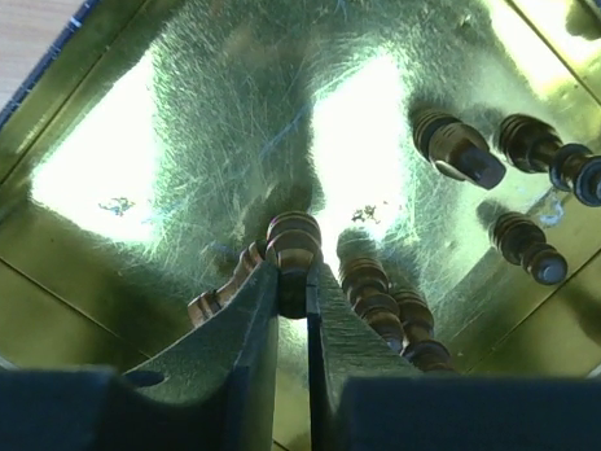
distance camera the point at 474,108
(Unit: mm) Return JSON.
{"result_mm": 176}

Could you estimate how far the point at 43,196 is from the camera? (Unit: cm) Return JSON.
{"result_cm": 17.9}

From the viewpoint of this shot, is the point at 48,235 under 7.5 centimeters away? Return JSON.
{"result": false}

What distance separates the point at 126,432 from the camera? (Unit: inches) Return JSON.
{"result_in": 1.4}

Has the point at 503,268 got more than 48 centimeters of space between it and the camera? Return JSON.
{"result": false}

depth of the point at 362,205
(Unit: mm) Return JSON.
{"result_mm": 187}

